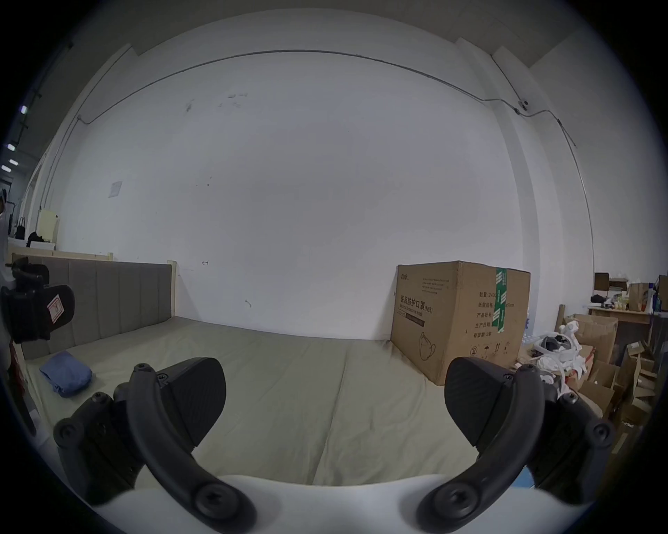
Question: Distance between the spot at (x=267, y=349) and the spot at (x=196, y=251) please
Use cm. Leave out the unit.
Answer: 83.4

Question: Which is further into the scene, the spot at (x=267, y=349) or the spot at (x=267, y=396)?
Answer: spot at (x=267, y=349)

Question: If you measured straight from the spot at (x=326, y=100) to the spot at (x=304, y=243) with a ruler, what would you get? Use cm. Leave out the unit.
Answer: 122.1

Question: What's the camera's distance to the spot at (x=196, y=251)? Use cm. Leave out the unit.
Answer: 113.2

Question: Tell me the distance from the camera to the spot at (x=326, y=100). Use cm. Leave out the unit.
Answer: 123.9

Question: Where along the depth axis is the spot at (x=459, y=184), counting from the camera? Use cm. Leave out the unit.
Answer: 127.8

